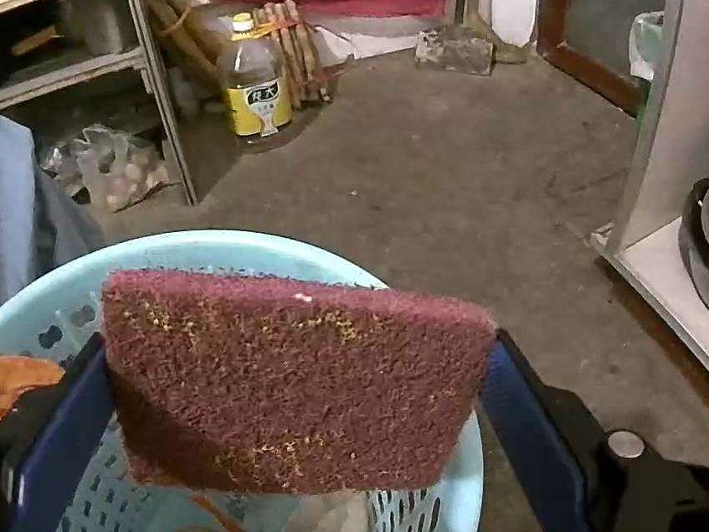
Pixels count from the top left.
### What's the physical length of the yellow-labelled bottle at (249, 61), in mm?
326 mm

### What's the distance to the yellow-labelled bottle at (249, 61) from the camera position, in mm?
1195 mm

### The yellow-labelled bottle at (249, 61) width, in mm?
146 mm

